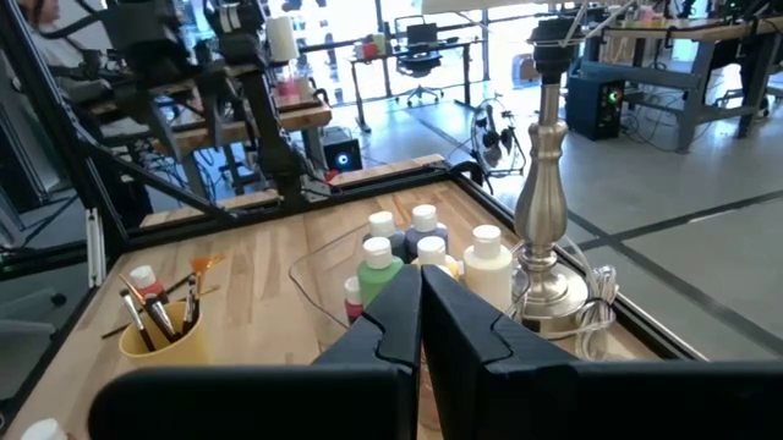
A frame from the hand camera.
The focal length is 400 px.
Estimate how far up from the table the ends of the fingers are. Around 30.9 centimetres.
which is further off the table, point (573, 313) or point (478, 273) Point (478, 273).
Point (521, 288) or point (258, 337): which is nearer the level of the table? Point (258, 337).
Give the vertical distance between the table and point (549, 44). Around 32.6 centimetres.
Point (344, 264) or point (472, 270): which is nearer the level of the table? Point (344, 264).
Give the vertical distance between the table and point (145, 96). Around 32.6 centimetres.
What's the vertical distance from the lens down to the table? Around 37.9 centimetres.
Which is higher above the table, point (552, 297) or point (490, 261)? Point (490, 261).
